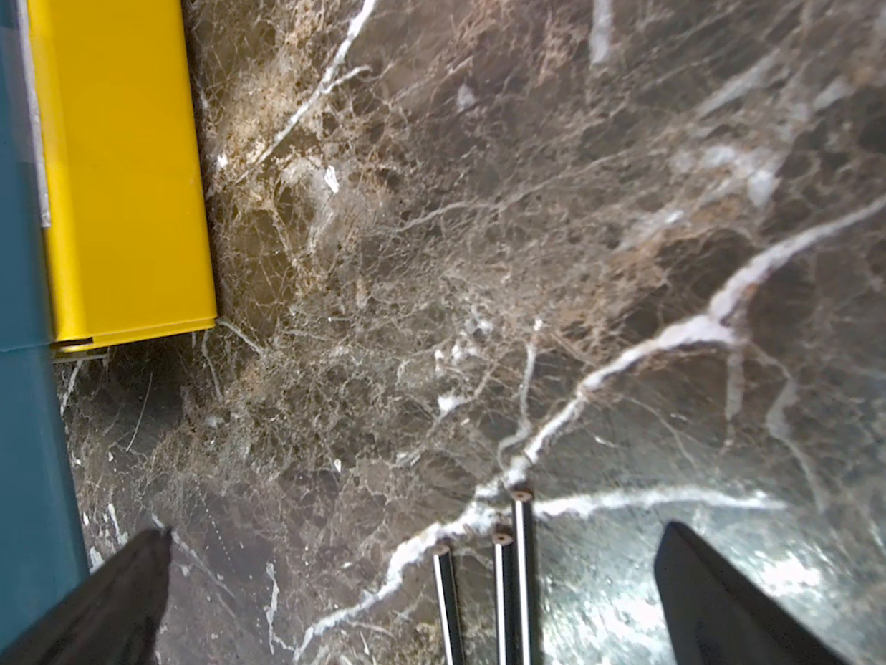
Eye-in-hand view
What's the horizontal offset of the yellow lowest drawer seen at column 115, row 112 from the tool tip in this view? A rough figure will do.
left 13 centimetres
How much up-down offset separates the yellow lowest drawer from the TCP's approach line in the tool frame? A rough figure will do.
up 6 centimetres
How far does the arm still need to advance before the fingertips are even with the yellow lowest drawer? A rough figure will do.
about 16 centimetres
